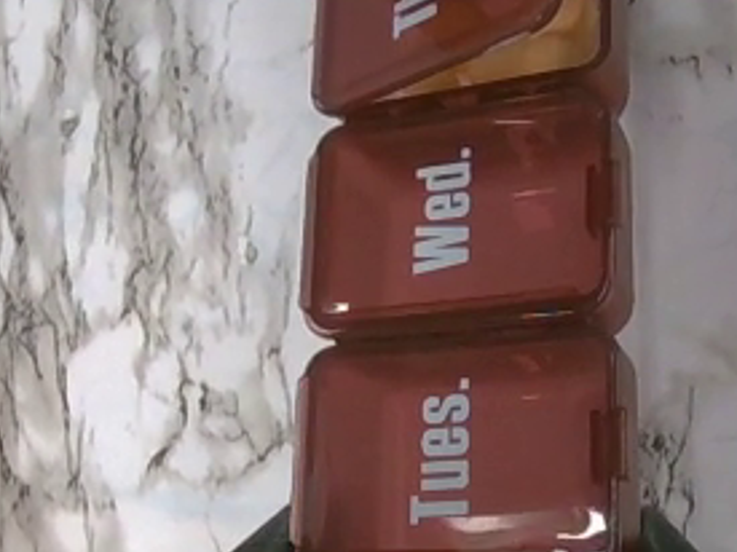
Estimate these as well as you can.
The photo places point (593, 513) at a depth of 4 in.
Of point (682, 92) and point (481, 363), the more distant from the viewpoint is point (682, 92).
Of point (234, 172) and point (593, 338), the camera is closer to point (593, 338).
